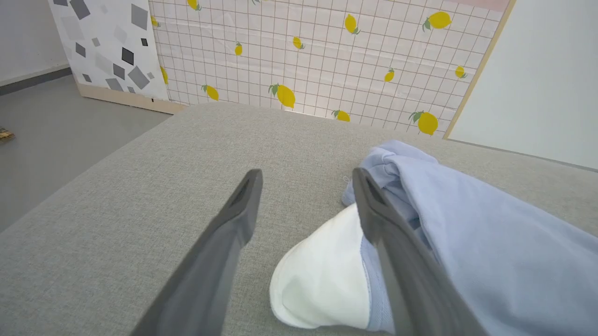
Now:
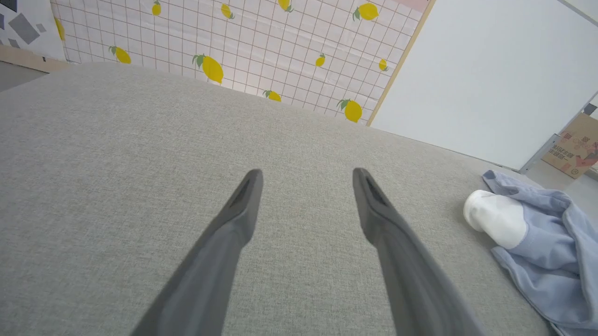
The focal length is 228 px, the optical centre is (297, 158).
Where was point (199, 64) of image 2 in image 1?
[274, 93]
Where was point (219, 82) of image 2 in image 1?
[292, 107]
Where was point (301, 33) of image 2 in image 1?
[369, 52]
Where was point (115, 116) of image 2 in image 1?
[232, 151]
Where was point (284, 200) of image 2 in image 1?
hidden
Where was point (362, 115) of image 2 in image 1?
[438, 126]
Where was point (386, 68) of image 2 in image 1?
[464, 75]
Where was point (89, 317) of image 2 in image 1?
[248, 322]
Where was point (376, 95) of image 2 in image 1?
[454, 104]
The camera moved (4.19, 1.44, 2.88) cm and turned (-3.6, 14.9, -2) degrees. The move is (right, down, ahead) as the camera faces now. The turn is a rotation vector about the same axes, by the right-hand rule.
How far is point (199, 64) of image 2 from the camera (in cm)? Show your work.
In image 1: (274, 93)
Lens distortion: small
Corrected for the turn = (274, 93) rotated by (3.6, -14.9, 2) degrees = (213, 71)
Shift in x = 213 - 199 = 14 px
Pixels from centre = 213 - 297 = -84 px
Depth = (focal length × move right - pixels from centre × move ahead) / shift = (228 × 4.19 - (-84) × 2.88) / 14 = (955.32 - (-241.92)) / 14 = 1197.24 / 14 = 85.5 cm
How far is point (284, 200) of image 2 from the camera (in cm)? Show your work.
In image 1: hidden, so can't triangulate
Depth by eye ≈ 23.4 cm
